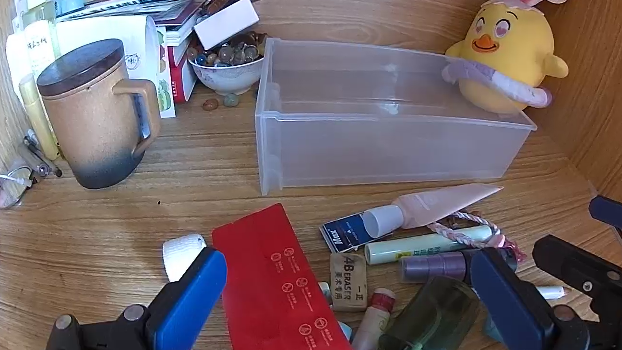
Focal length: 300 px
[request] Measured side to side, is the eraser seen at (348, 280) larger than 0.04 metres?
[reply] No.
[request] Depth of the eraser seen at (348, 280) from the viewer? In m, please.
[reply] 0.178
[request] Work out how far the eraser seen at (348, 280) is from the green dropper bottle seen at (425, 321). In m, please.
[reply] 0.060
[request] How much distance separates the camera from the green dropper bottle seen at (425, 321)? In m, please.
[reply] 0.135
